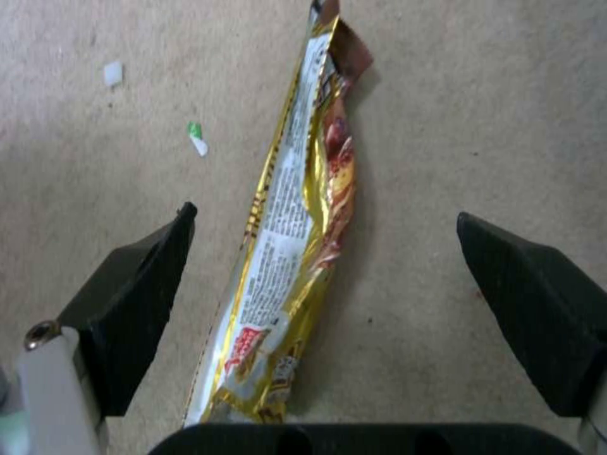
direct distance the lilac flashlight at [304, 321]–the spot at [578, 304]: Can't see any lilac flashlight
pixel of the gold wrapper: [296, 254]
